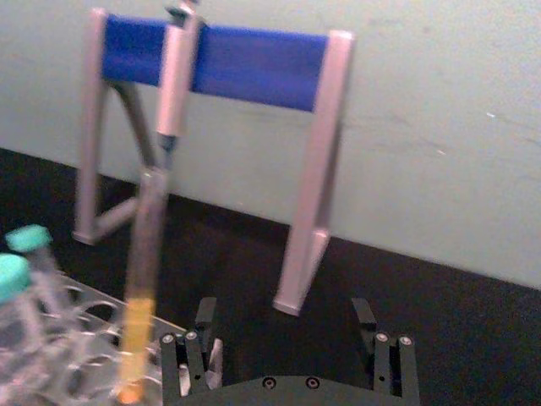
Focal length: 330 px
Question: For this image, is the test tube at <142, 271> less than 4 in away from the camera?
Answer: no

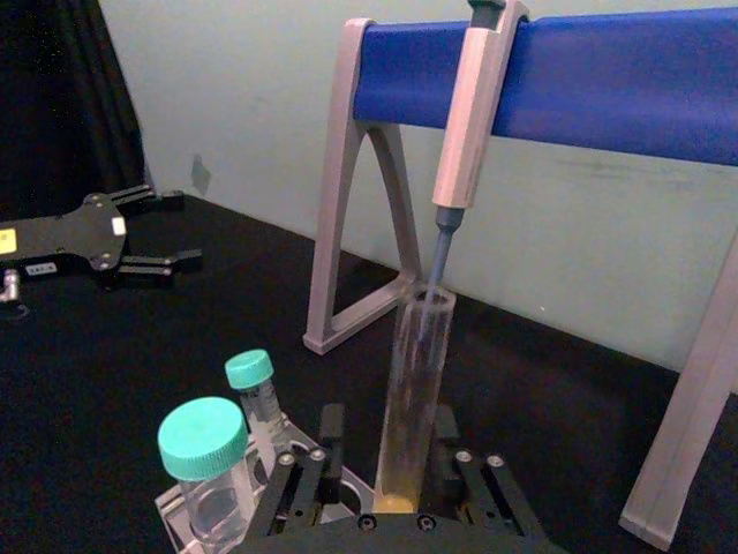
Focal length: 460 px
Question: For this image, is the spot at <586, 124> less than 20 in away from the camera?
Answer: yes

